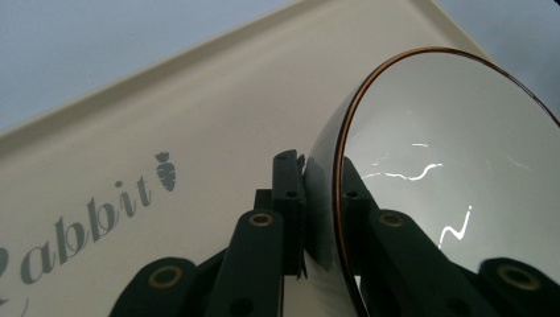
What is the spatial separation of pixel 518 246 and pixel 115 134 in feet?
0.59

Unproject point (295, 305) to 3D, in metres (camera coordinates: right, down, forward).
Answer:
(0.007, 0.070, 0.135)

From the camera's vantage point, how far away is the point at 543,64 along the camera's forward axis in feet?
0.91

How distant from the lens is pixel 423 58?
9.3 cm

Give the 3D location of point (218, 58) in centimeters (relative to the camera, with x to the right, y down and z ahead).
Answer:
(-3.7, -6.0, 17.1)

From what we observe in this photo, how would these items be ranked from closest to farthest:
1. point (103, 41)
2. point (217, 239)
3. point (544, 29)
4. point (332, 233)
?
point (332, 233) → point (217, 239) → point (103, 41) → point (544, 29)

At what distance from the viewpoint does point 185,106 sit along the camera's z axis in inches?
6.11

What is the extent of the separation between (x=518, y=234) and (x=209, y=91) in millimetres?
157

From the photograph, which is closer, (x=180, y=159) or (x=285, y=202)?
(x=285, y=202)

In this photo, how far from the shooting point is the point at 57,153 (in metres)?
0.13

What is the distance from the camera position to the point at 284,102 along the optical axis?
175mm

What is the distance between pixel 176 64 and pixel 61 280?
112 millimetres

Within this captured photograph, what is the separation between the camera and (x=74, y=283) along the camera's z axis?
114 millimetres

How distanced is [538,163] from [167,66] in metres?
0.17

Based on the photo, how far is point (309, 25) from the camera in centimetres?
20.4

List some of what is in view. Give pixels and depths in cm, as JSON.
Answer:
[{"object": "bowl", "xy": [456, 172], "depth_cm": 11.8}, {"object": "tray floor", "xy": [198, 132], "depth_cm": 15.2}]

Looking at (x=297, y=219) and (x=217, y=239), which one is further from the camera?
(x=217, y=239)

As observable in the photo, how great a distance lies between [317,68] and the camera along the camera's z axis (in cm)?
19.3
